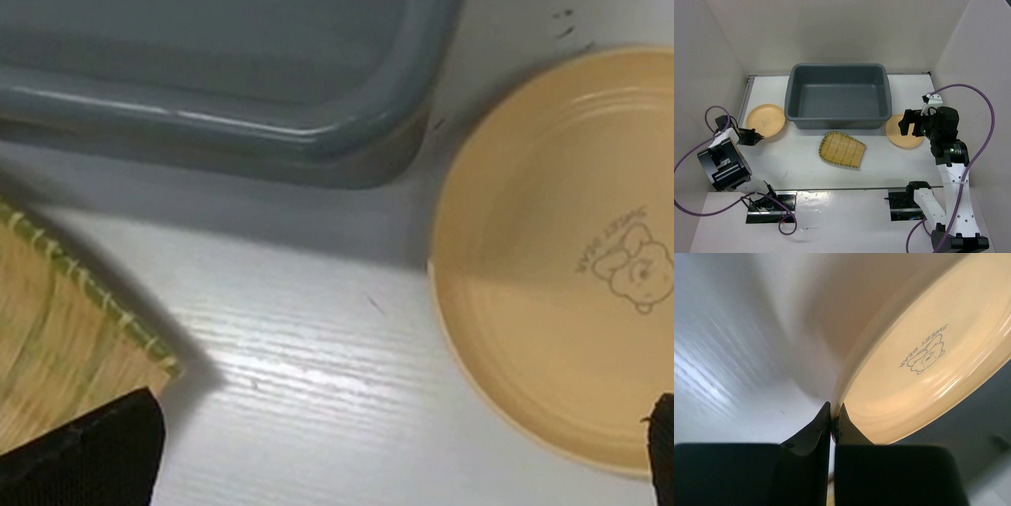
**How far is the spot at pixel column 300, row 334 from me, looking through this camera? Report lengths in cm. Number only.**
41.9

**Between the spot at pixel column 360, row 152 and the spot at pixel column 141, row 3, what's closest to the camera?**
spot at pixel column 360, row 152

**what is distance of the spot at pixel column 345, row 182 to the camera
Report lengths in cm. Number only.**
41.0

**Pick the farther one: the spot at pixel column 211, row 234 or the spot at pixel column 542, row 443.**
spot at pixel column 211, row 234

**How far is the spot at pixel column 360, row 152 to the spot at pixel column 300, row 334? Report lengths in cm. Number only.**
15.5

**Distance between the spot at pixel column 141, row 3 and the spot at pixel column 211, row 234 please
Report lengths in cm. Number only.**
14.0

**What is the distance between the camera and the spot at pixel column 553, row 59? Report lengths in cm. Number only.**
42.3

